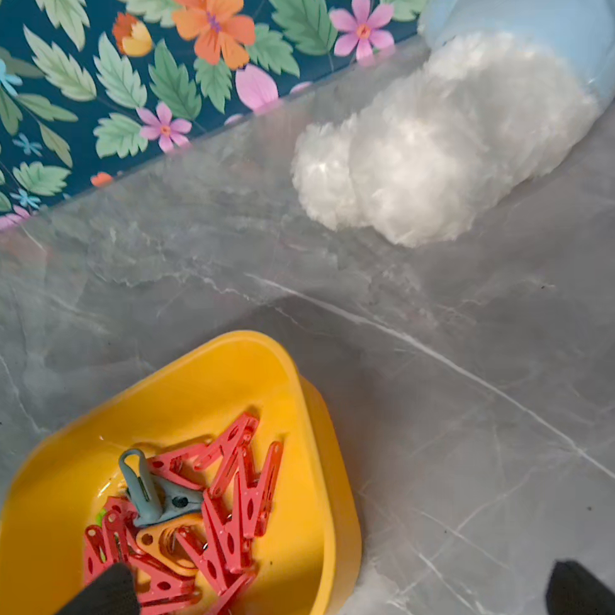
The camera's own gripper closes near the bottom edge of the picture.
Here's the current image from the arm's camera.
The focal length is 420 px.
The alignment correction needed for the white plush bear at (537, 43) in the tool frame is 102 mm to the right and 119 mm up.
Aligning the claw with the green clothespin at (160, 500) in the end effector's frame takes 121 mm to the left and 135 mm down.
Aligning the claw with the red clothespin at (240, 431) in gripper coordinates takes 65 mm to the left and 94 mm down.
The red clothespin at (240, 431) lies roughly 210 mm from the fingertips.
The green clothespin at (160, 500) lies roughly 239 mm from the fingertips.
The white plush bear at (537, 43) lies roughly 247 mm from the fingertips.
